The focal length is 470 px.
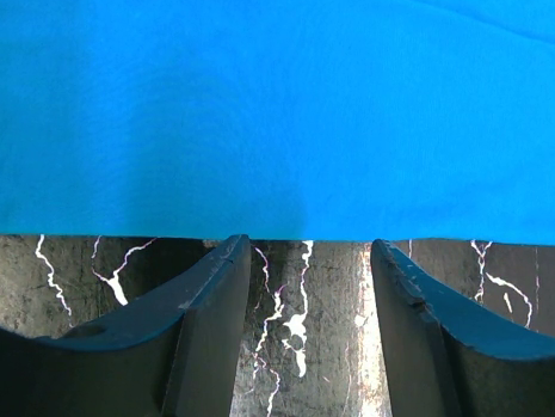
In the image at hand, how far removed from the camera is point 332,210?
0.675 feet

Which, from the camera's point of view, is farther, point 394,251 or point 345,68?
point 345,68

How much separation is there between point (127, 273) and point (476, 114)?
184 mm

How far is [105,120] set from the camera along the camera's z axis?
176 mm

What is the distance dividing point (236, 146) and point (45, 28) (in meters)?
0.080

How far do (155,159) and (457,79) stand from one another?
0.155 meters

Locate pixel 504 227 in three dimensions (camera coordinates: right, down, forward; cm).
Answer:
(12.0, 1.0, 23.7)

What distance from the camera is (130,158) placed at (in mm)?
179

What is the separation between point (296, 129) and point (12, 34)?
0.359 feet

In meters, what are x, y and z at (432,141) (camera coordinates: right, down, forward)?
(0.077, -0.033, 0.224)

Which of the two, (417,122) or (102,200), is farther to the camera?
(417,122)

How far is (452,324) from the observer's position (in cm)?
8.0

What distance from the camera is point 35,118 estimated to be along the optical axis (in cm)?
16.9

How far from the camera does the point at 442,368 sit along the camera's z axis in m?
0.073

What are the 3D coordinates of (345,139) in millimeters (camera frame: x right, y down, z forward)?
(31, -31, 208)

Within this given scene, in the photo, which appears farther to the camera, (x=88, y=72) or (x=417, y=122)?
(x=417, y=122)

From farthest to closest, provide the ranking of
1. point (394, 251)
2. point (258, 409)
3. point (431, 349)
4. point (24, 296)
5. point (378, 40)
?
point (378, 40), point (258, 409), point (24, 296), point (394, 251), point (431, 349)

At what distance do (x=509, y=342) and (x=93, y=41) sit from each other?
17.0 cm

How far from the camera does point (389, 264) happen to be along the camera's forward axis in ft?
0.405

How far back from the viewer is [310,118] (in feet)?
0.666

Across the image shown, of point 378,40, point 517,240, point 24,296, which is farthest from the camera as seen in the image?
point 517,240

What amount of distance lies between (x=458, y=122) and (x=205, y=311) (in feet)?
0.605

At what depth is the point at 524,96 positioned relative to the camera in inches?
9.64
